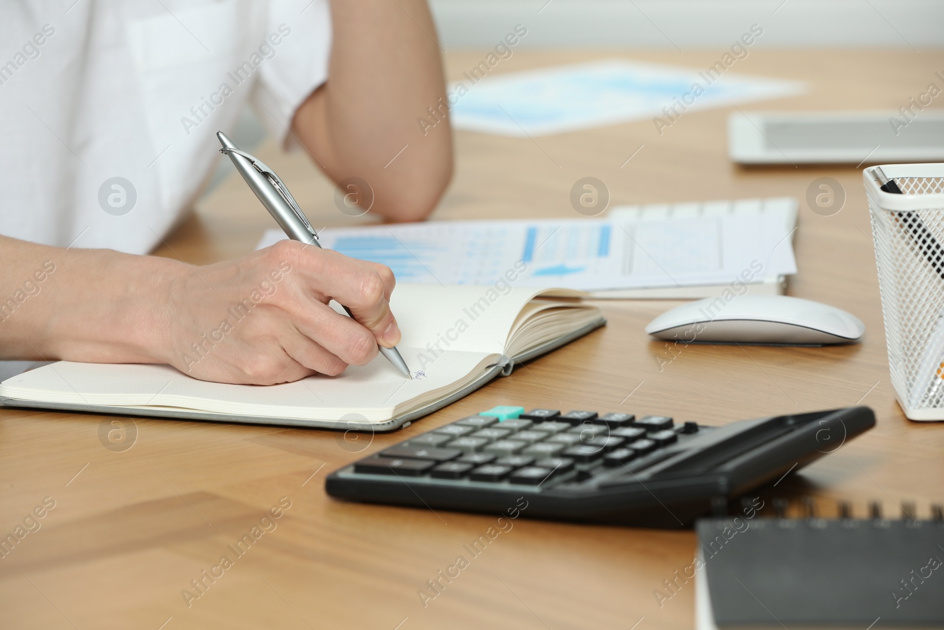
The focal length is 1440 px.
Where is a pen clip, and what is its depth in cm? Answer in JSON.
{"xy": [275, 184], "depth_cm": 61.6}
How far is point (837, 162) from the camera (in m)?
0.93
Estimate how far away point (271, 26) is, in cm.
90.9
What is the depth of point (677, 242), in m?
0.76
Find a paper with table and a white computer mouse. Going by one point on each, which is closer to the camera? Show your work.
Paper with table: at (591, 250), depth ≈ 76.1 cm
White computer mouse: at (757, 321), depth ≈ 61.0 cm
Depths: 61.0 < 76.1
Answer: white computer mouse
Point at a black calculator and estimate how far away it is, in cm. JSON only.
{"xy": [594, 462], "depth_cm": 48.5}
